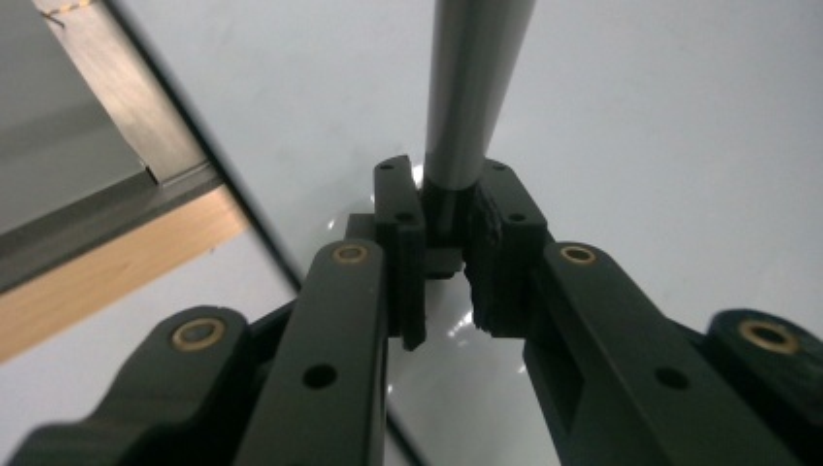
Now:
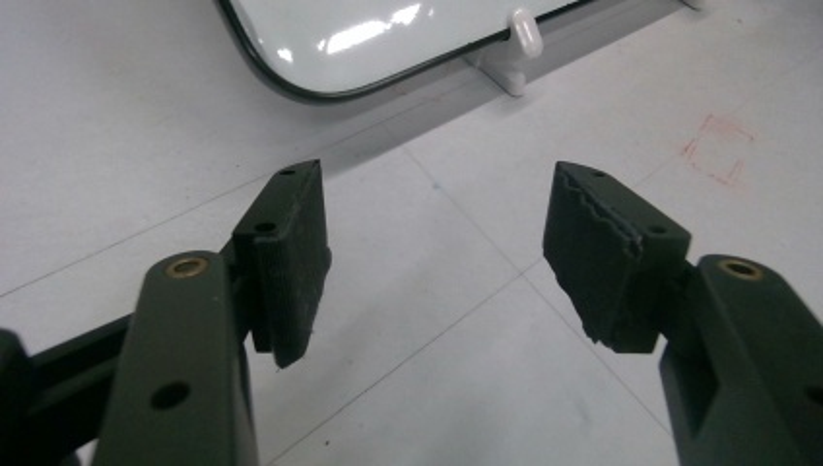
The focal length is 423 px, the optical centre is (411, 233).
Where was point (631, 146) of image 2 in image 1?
out of view
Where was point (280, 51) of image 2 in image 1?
out of view
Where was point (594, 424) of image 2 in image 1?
out of view
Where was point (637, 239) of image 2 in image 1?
on the gripper
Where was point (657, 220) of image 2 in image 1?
on the gripper
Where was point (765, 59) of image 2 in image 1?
out of view
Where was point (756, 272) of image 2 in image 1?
on the gripper
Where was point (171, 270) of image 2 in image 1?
on the gripper
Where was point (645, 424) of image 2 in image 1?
out of view
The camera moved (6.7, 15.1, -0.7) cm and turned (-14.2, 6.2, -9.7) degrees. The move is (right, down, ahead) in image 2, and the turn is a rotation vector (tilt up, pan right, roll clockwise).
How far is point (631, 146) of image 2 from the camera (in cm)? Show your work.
Same point in image 1: out of view, so can't triangulate
Depth ~ 20.3 cm
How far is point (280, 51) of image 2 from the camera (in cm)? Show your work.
Same point in image 1: out of view, so can't triangulate
Depth ~ 14.7 cm
